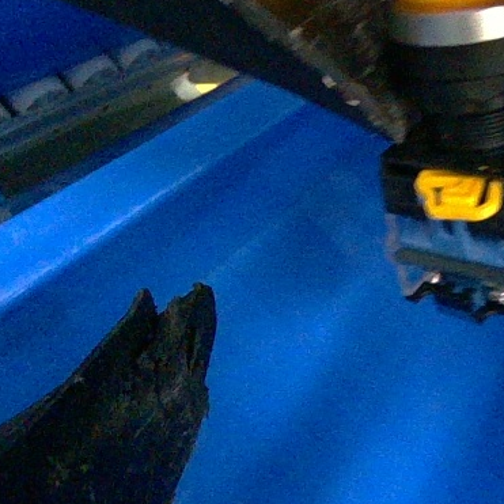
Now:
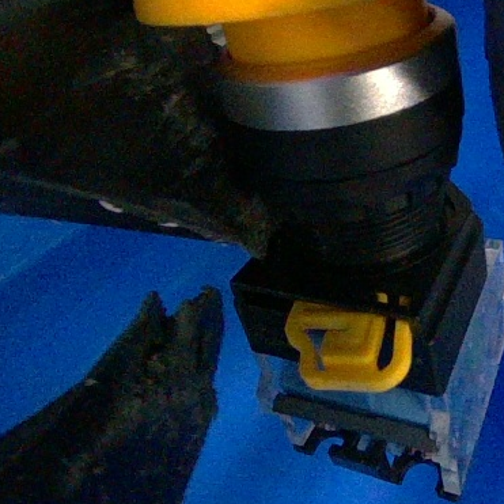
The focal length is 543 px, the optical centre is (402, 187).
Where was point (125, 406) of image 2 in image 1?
on the gripper
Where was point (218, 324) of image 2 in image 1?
on the gripper
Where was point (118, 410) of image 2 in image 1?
on the gripper
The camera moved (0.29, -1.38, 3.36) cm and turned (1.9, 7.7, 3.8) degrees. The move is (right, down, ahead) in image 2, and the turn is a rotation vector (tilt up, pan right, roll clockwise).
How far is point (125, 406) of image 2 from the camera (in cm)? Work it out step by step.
In image 1: it moves with the camera, so can't triangulate
Depth by eye ≈ 7.2 cm
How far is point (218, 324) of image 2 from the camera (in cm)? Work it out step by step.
In image 1: it moves with the camera, so can't triangulate
Depth by eye ≈ 9.0 cm
